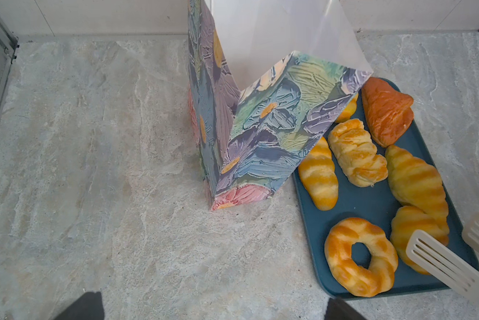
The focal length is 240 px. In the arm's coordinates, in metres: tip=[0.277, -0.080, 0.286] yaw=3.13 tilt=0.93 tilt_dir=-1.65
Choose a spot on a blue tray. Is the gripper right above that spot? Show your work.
Blue tray: pixel (370, 203)
Spot straight below the gripper: (196, 297)
Gap right in the picture ≈ 0.294 m
Gap up in the picture ≈ 0.131 m
Picture right, in the arm's axes = (cos(yaw), sin(yaw)) = (cos(3.13), sin(3.13)) = (-1.000, 0.012)
Picture up, in the arm's axes = (-sin(yaw), cos(yaw)) = (-0.012, -1.000)
Move = gap right × picture right + gap up × picture up = 0.294 × (-1.000, 0.012) + 0.131 × (-0.012, -1.000) = (-0.296, -0.127) m
Goal = tip + move = (0.277, -0.080) + (-0.296, -0.127) = (-0.019, -0.207) m
Distance to move = √((-0.296)² + (-0.127)²) = 0.322 m
Lined up (within 0.02 m)? 0.322 ≥ 0.02, so no
